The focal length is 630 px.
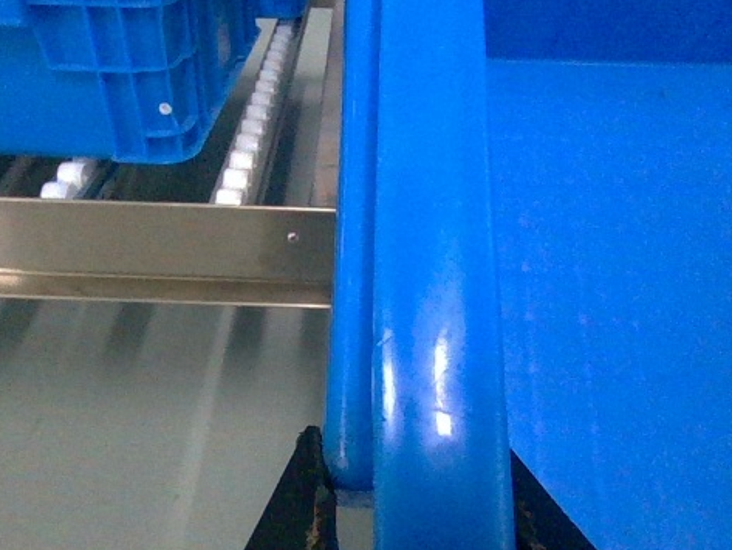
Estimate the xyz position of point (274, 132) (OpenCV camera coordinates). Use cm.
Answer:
(-10.3, -16.0, 71.5)

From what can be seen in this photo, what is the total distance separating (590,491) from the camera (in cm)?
21.5

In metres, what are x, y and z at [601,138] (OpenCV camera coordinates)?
(0.103, -0.060, 0.282)

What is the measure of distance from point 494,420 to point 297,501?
0.026 m

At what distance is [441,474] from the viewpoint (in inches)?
2.70

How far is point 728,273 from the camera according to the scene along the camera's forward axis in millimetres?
257

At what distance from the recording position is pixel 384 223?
8.1 cm

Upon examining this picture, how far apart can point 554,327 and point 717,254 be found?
0.077 meters

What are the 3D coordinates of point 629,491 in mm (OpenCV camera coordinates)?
(91, 75, 216)

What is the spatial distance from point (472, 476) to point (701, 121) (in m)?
0.273

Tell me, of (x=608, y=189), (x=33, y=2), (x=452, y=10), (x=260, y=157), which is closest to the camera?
(x=452, y=10)

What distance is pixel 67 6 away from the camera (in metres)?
0.474

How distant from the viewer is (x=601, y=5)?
11.16 inches

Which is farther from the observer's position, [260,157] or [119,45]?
[260,157]

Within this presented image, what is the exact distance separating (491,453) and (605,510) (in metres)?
0.169

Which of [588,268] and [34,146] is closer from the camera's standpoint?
[588,268]

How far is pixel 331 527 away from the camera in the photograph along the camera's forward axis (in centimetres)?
7.6

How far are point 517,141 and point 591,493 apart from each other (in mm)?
150

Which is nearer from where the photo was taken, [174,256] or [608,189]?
[608,189]

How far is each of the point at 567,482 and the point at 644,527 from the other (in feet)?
0.093

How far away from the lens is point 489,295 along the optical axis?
0.255 ft

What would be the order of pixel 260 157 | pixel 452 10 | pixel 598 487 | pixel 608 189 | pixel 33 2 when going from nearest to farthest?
pixel 452 10
pixel 598 487
pixel 608 189
pixel 33 2
pixel 260 157

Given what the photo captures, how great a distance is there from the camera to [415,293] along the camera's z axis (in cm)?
7.8
